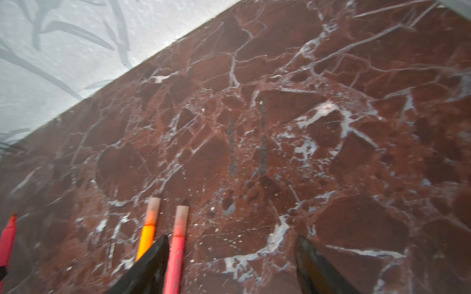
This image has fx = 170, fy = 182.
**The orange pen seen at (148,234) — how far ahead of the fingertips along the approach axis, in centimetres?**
9.4

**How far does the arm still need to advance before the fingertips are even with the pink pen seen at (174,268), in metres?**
0.054

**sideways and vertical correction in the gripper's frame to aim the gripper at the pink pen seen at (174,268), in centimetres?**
6.3 left; 12.0 down

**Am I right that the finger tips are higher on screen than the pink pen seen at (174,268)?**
yes

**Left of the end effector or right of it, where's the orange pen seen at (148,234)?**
left

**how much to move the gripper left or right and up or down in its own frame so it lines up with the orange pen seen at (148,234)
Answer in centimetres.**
11.0 left; 11.4 down

